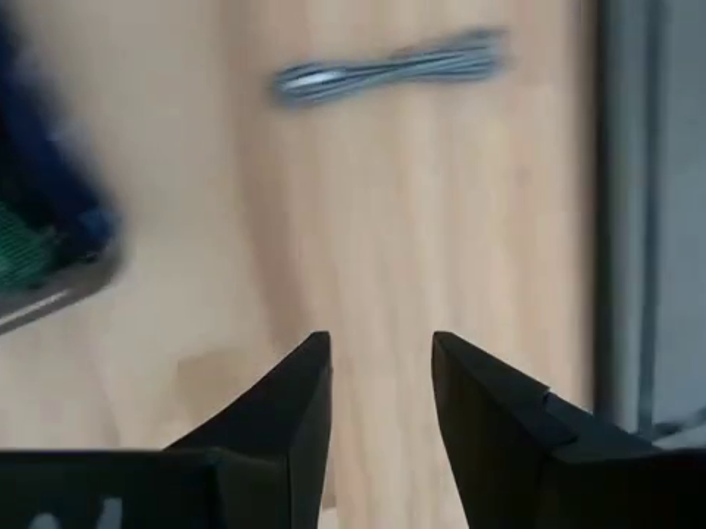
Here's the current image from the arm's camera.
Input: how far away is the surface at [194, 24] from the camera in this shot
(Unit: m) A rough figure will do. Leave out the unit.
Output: 0.28
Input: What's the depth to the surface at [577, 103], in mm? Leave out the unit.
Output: 375
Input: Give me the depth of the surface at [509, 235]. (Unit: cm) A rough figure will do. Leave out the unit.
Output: 38
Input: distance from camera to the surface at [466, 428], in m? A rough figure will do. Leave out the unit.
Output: 0.08
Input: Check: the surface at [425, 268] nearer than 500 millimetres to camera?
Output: Yes
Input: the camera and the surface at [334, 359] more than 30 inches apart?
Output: No
